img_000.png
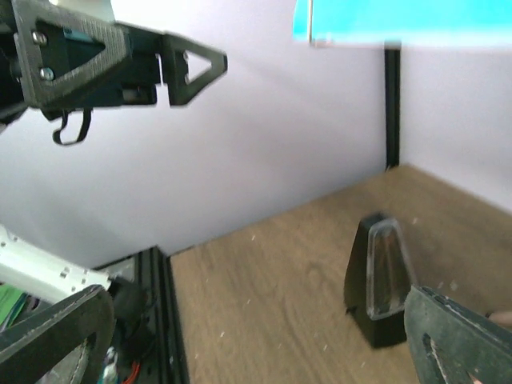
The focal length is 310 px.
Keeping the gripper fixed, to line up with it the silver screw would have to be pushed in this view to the right.
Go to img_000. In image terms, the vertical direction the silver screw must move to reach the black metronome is down.
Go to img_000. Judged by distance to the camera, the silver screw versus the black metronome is closer.
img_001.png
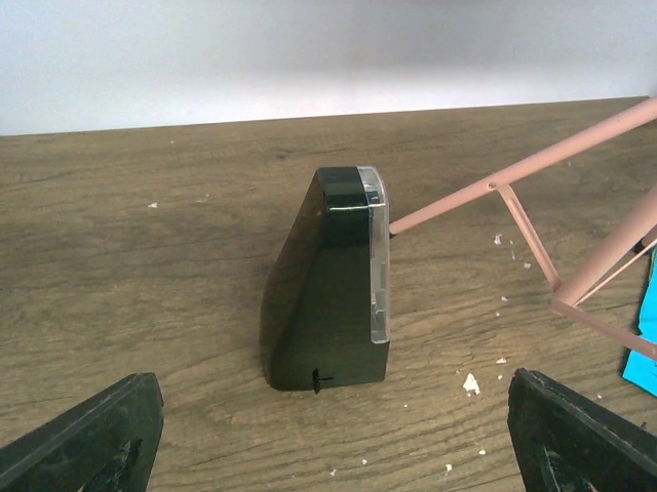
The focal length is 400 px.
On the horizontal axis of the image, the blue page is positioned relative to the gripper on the right.
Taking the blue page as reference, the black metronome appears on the left side in the photo.
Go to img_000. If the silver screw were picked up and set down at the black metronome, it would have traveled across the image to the right.
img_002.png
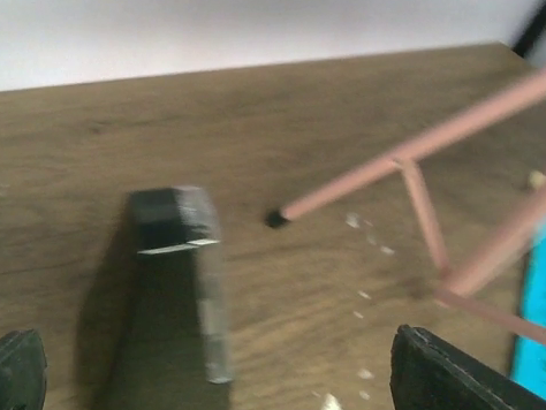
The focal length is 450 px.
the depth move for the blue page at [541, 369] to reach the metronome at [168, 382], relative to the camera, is closer
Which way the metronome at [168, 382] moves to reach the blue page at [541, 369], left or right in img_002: right.
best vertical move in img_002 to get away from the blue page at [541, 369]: up
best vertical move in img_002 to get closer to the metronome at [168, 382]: down
